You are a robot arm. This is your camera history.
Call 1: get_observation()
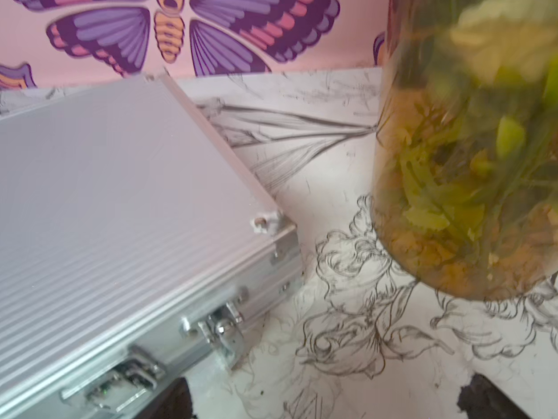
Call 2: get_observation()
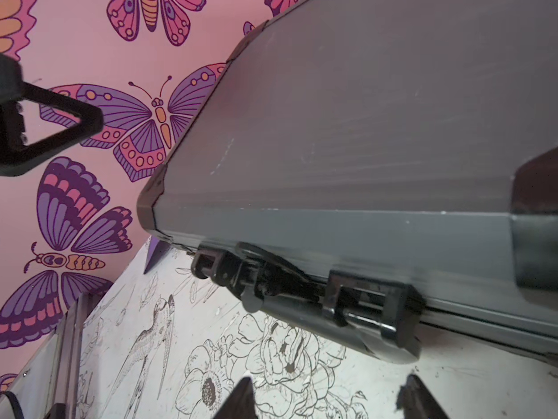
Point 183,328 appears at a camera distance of 32.4 centimeters.
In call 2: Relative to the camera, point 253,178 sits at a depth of 15.9 centimeters.
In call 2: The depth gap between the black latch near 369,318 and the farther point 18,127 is 14.0 centimeters.
